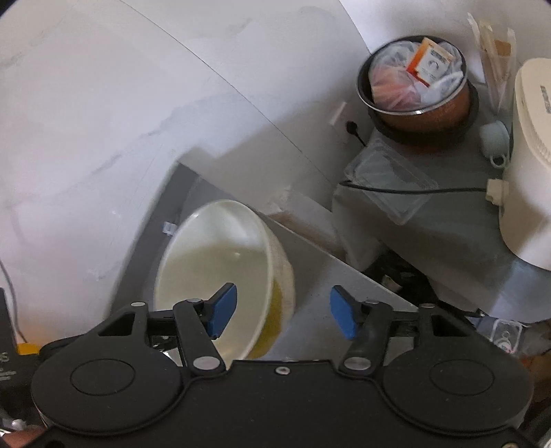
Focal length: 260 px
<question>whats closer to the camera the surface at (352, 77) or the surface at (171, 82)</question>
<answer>The surface at (171, 82).</answer>
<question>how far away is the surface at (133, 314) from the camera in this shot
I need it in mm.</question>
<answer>Approximately 77 mm.</answer>
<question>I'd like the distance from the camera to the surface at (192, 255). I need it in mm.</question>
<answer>Approximately 259 mm.</answer>
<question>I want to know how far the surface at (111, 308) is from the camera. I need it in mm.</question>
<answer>Approximately 398 mm.</answer>
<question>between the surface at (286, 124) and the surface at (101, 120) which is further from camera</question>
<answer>The surface at (286, 124).</answer>
